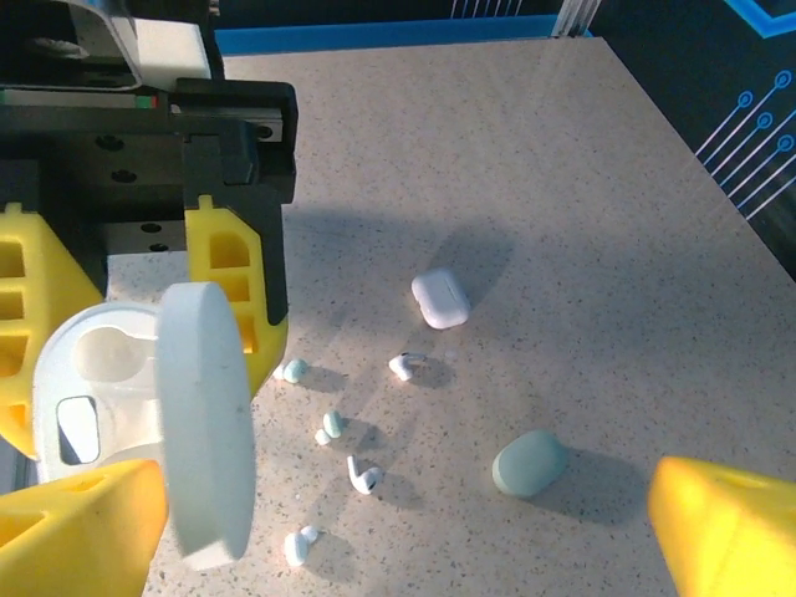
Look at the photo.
**is the green case at (530, 463) narrow enough for a gripper opening of 2 cm? (yes/no)**
no

**To be placed on the green case at (530, 463), does the closed white case at (439, 300) have to go down or up in the frame?**
down

**Is the closed white case at (439, 300) too wide for the jaws at an opening of 11 cm? (yes/no)**
no

**Which side of the image should the green case at (530, 463) move toward to become horizontally centred?**
left

